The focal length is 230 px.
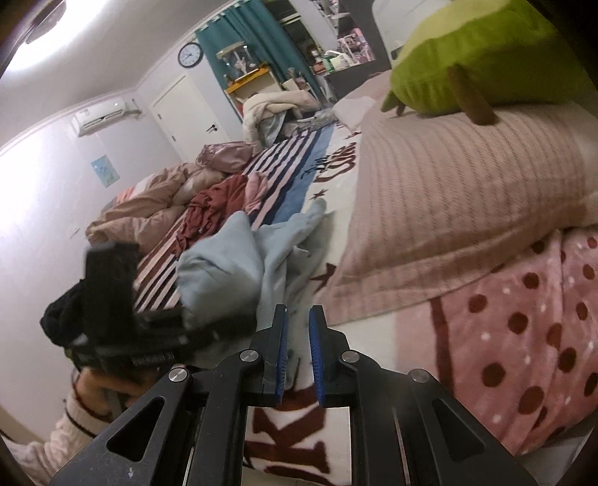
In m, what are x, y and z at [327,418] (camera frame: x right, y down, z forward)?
(0.026, 0.129, 0.145)

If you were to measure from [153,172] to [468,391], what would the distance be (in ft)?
12.240

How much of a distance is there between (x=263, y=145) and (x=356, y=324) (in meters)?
1.933

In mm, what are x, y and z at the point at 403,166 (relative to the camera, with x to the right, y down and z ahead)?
(110, -88, 201)

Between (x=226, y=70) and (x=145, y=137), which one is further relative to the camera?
(x=145, y=137)

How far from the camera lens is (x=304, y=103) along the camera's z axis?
1.671 metres

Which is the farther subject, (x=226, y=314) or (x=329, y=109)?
(x=329, y=109)

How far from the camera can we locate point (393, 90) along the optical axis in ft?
0.995

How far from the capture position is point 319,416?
0.149 m

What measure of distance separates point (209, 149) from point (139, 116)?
9.929 ft

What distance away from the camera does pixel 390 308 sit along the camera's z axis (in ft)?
0.597

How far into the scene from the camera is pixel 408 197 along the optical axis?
180mm

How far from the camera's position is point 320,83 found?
92.56 inches

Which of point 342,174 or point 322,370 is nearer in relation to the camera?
point 322,370

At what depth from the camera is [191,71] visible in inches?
92.51

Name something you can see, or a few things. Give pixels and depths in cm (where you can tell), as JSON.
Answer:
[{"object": "dark red garment", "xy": [213, 209], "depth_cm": 57.0}, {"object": "dotted pink blanket", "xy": [523, 318]}, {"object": "beige duvet", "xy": [150, 209], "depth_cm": 93.0}, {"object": "pink ribbed pillow", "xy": [449, 206], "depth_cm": 15.3}]

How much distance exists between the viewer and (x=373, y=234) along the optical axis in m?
0.198

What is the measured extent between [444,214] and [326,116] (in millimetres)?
1149
